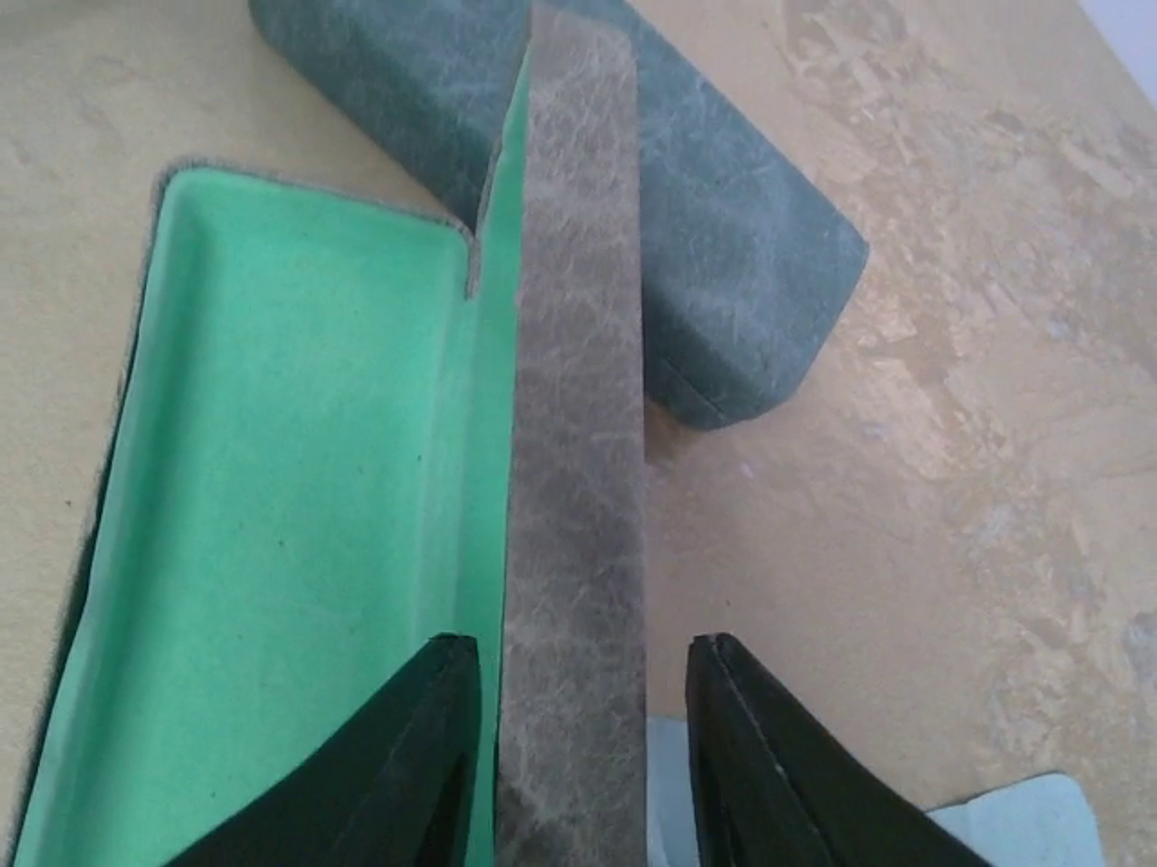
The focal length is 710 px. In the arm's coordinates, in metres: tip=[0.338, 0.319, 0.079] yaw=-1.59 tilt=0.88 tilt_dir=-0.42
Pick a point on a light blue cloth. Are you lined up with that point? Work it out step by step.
Light blue cloth: at (1034, 822)
Going straight down, the gripper lands at: (583, 675)
Error right in the picture ≈ 0.173 m
Error up in the picture ≈ -0.041 m
Picture right, in the arm's axes = (cos(yaw), sin(yaw)) = (cos(-1.59), sin(-1.59)) = (-0.019, -1.000)
Picture up, in the arm's axes = (-sin(yaw), cos(yaw)) = (1.000, -0.019)
Move = error right × picture right + error up × picture up = 0.173 × (-0.019, -1.000) + (-0.041) × (1.000, -0.019) = (-0.044, -0.172) m
Target = tip + move = (0.338, 0.319) + (-0.044, -0.172) = (0.294, 0.147) m
Length of the move = √((-0.044)² + (-0.172)²) = 0.178 m
Lined up (within 0.02 m)? 0.178 ≥ 0.02, so no
